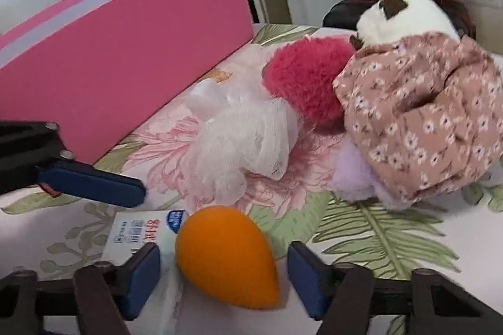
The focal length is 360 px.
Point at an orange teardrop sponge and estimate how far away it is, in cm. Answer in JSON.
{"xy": [223, 253], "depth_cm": 14.8}
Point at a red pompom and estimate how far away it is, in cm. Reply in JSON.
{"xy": [301, 71], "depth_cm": 20.8}
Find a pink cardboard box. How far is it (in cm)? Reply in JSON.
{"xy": [99, 61], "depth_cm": 26.3}
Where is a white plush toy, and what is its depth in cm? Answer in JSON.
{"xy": [400, 15], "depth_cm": 20.6}
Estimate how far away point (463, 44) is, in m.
0.14
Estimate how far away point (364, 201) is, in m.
0.19
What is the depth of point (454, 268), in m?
0.14
